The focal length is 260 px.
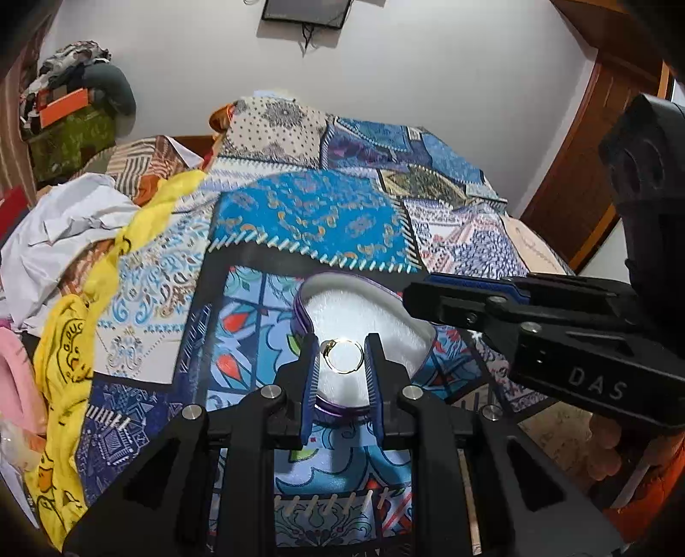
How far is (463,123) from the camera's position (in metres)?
1.38

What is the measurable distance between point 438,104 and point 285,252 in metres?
1.60

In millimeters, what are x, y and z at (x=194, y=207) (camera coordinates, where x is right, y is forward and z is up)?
(-215, 327, 99)

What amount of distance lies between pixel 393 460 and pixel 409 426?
8.9 centimetres

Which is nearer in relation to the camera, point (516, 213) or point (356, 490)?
point (356, 490)

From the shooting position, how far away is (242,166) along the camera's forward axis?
0.47 meters

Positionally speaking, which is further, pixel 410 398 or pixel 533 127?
pixel 533 127

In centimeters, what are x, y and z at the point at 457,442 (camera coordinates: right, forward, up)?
(3.5, 6.4, -5.1)

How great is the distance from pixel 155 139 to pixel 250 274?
2.910ft

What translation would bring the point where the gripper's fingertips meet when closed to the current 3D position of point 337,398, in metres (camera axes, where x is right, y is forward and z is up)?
(-0.003, 0.006, -0.033)

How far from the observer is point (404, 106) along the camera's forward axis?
1.28 m

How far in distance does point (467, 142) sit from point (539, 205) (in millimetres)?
920

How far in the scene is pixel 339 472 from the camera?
0.12 metres

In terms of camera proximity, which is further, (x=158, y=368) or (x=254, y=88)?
(x=254, y=88)

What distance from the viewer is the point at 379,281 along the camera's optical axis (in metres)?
0.25

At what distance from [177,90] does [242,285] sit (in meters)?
1.51

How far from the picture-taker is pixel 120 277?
7.55 inches

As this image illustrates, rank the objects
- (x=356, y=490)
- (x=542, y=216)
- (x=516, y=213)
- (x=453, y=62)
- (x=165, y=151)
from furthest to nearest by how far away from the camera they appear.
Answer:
(x=516, y=213), (x=542, y=216), (x=453, y=62), (x=165, y=151), (x=356, y=490)

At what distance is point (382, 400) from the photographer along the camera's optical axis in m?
0.08

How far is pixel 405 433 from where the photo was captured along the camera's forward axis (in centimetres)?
6.7

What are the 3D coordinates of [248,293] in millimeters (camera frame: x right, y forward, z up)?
(-72, 192, -13)

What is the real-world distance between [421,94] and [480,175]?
0.88 metres

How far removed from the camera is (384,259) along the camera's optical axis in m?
0.28

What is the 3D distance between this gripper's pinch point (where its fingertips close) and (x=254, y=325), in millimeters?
82

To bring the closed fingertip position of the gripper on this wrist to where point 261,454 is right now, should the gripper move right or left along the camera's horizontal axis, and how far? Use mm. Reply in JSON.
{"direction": "left", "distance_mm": 21}

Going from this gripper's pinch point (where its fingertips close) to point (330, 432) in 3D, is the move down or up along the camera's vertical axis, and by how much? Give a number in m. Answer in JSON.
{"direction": "down", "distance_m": 0.059}

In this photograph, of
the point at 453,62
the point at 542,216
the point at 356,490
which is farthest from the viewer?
the point at 542,216
